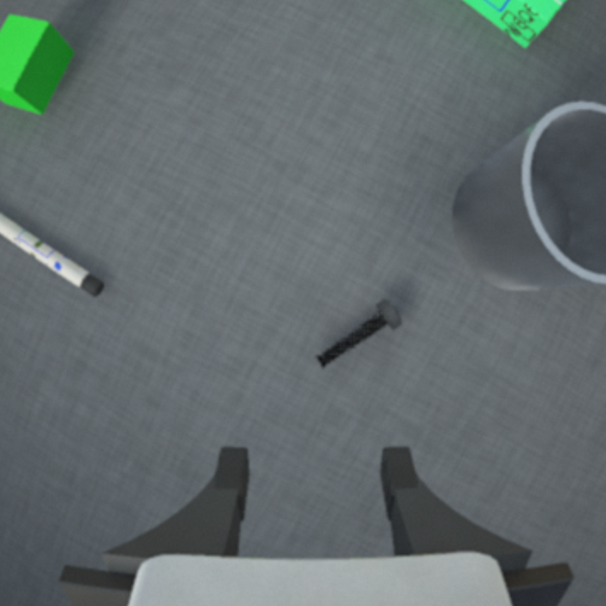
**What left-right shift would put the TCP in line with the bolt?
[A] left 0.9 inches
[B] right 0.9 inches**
[B] right 0.9 inches

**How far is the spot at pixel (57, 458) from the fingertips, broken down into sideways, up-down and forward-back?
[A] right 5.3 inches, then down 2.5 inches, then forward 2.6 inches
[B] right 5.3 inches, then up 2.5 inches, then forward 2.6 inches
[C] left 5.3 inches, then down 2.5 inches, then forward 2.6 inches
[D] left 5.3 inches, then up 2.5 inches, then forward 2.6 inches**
[C] left 5.3 inches, then down 2.5 inches, then forward 2.6 inches

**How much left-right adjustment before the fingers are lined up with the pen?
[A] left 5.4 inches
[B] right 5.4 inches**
[A] left 5.4 inches

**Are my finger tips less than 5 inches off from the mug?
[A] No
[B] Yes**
[A] No

